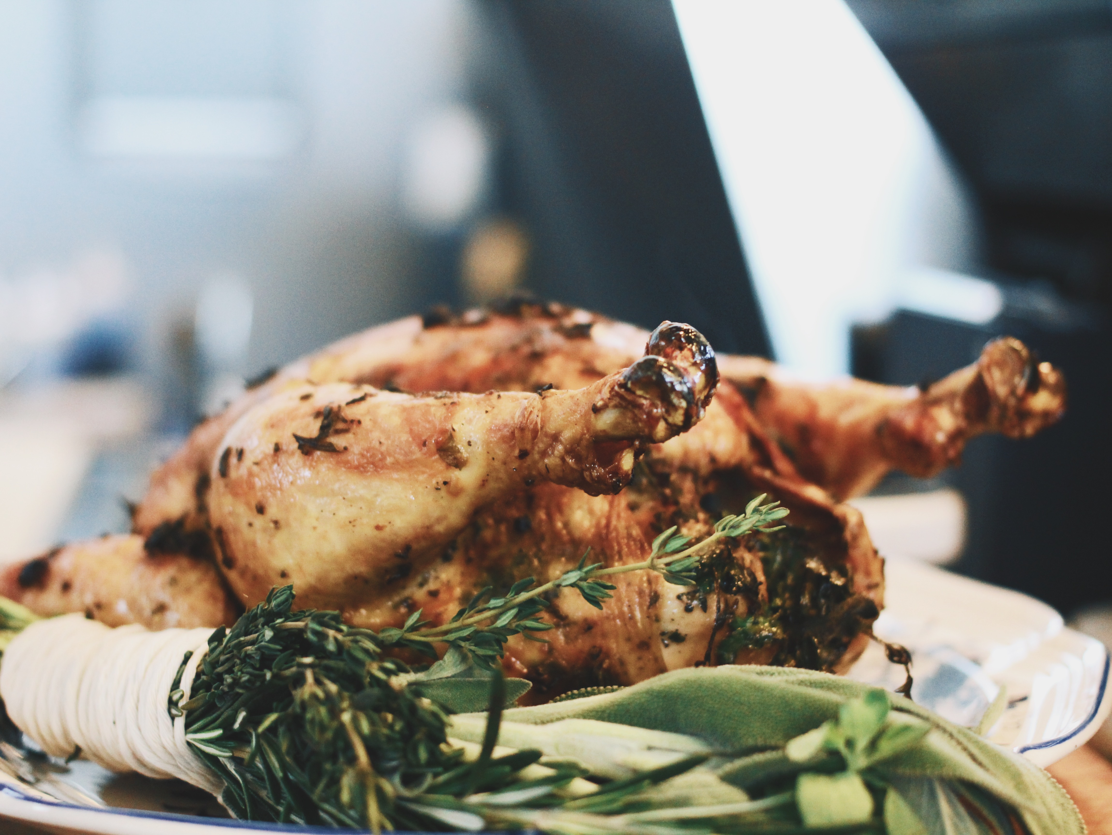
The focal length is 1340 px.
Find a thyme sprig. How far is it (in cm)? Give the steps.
Location: (585, 577)
Edge pixels: (388, 644), (785, 510)
Apparent size = √((785 - 388)² + (644 - 510)²) = 419 px
Actual size ≈ 8.5 cm
Depth = focal length · actual size / apparent size = 1340 · 8.5 / 419 = 27.2 cm
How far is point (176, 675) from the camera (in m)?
0.280
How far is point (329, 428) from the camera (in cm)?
30.0
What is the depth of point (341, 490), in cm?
29.6
